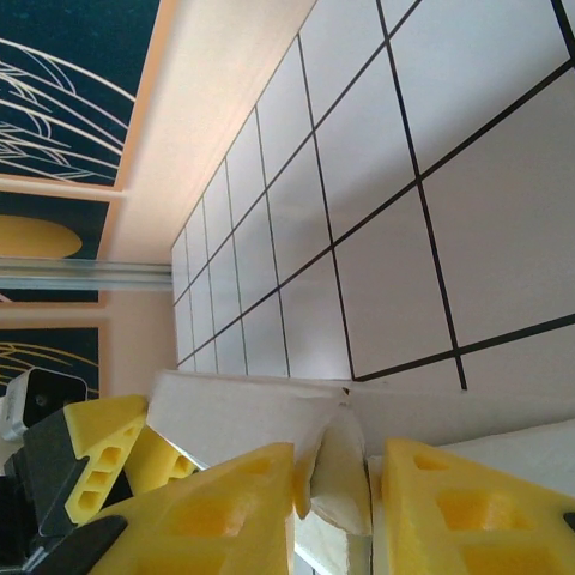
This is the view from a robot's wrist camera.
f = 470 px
Query: Sideways adjustment for the box at pixel [524, 424], in mm? A rough figure will do. Just the number. Count left as positive.
Result: -47
Query: The box at pixel [524, 424] — how far ahead of the fingertips along the approach axis, in mm? A rough figure will do. Just the number.
Result: 25
